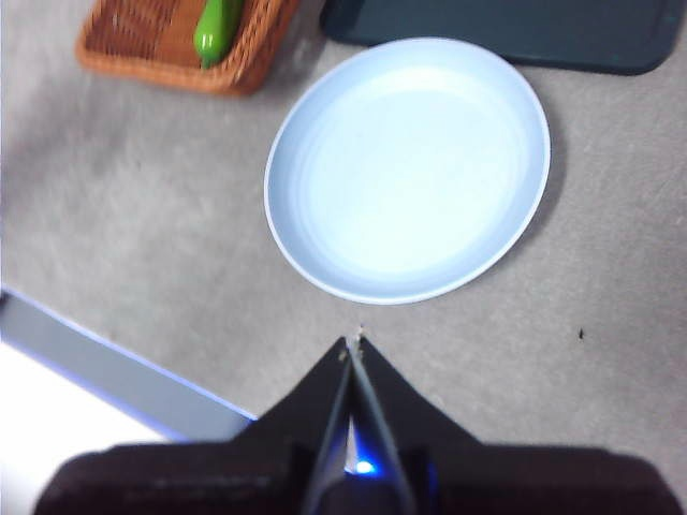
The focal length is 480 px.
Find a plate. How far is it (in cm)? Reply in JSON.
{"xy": [406, 172], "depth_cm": 35.4}
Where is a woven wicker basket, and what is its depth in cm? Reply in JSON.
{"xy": [130, 38], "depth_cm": 45.9}
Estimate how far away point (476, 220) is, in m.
0.327
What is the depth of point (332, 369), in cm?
10.7
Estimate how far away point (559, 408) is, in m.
0.278
